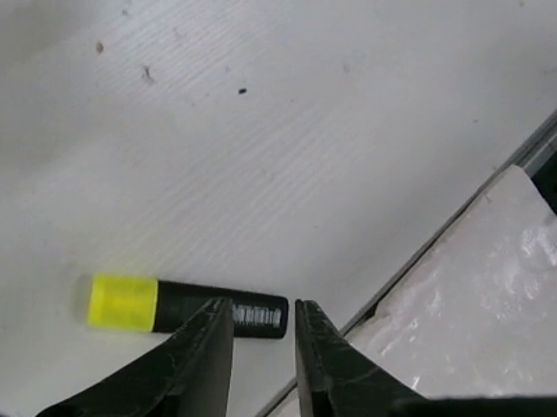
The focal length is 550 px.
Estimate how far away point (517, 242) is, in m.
0.365
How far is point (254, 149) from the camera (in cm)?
31.4
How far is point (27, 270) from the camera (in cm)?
27.2
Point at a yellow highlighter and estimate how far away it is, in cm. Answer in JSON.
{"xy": [135, 305], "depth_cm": 27.5}
